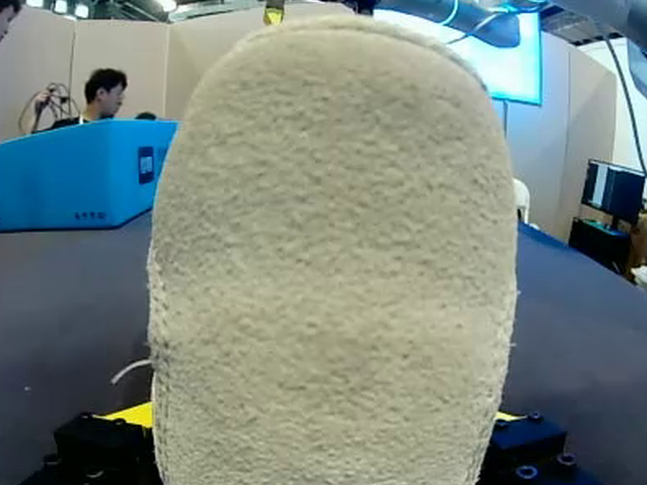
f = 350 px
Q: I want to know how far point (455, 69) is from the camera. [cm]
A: About 4.7 cm from the camera.
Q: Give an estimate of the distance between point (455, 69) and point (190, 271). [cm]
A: approx 5.1 cm
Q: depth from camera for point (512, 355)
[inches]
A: Looks like 7.0 in.
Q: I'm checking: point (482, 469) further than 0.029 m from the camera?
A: yes
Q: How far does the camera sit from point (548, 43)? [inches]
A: 70.3 in, roughly.
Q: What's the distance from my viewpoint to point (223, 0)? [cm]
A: Roughly 395.5 cm from the viewpoint.
